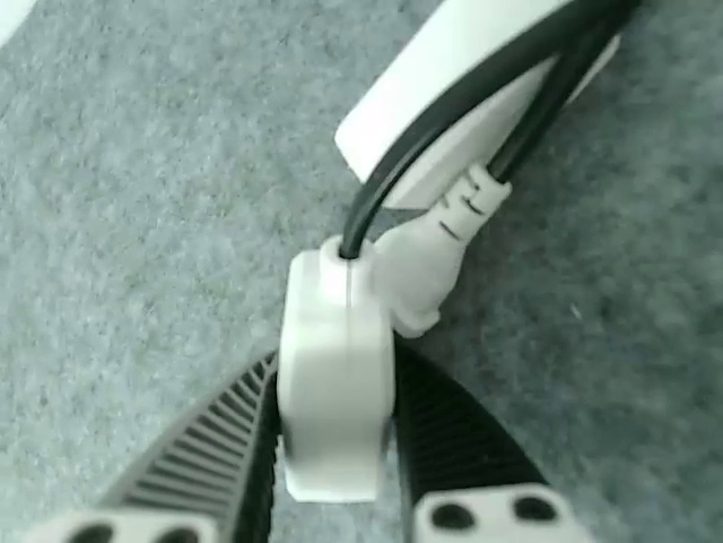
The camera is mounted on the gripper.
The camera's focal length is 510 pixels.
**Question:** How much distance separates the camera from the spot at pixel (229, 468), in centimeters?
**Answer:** 8.5 centimeters.

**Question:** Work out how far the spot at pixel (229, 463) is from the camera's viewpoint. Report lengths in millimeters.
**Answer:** 86 millimeters.

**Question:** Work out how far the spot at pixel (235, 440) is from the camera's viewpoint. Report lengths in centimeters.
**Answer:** 9.1 centimeters.

